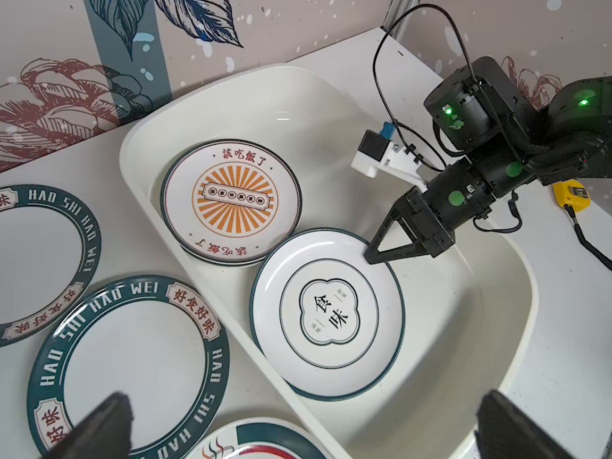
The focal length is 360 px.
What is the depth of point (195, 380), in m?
0.370
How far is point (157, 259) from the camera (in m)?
0.432
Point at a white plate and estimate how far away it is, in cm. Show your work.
Pixel: (229, 189)
Endpoints: (186, 152), (272, 248)
Size in the image = sqrt((272 - 186)^2 + (248 - 152)^2) = 129 px
Physical size: about 17.2 cm
Distance from the camera = focal length * physical size / size in the image = 360 * 17.2 / 129 = 48.0 cm
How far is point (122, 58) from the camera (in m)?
0.488
